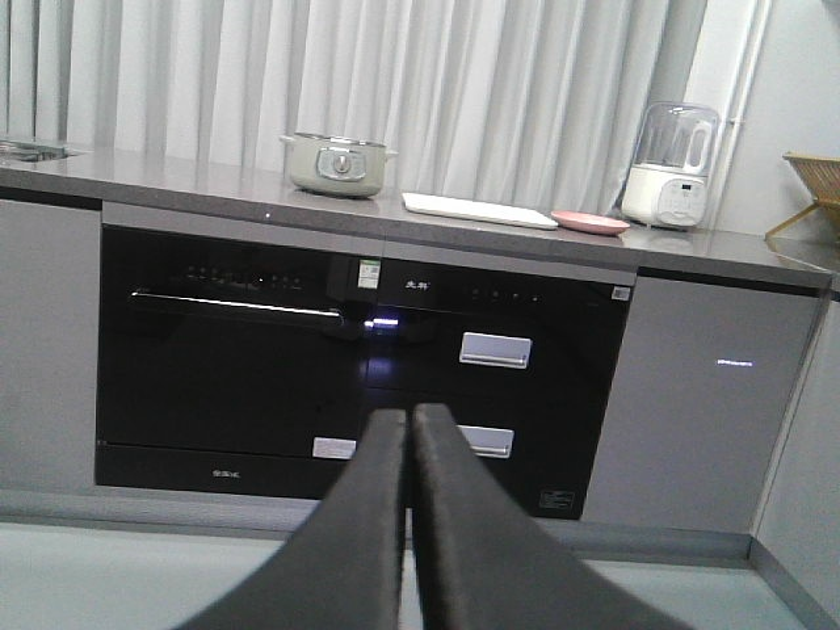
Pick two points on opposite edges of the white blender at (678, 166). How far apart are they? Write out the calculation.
Real span ≈ 22.1 cm
Endpoints: (633, 159), (709, 171)
Span in pixels = √((709 − 633)² + (171 − 159)²) = 77 px
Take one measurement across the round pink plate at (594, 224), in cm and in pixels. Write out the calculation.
Real span ≈ 17.3 cm
Endpoints: (555, 218), (626, 229)
Span in pixels = √((626 − 555)² + (229 − 218)²) = 72 px
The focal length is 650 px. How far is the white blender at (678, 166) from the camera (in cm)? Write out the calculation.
Depth = focal length × real span ÷ span in pixels = 650 × 22.1 ÷ 77 = 186.6 cm
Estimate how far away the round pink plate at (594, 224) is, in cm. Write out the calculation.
Depth = focal length × real span ÷ span in pixels = 650 × 17.3 ÷ 72 = 156.2 cm
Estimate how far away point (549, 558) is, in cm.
7.0
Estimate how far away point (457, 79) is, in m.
1.970
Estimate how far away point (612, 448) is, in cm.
161.8
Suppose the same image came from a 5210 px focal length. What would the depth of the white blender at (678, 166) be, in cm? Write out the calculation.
Depth = focal length × real span ÷ span in pixels = 5210 × 22.1 ÷ 77 = 1495.3 cm
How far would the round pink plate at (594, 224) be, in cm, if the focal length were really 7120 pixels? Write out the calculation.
Depth = focal length × real span ÷ span in pixels = 7120 × 17.3 ÷ 72 = 1710.8 cm
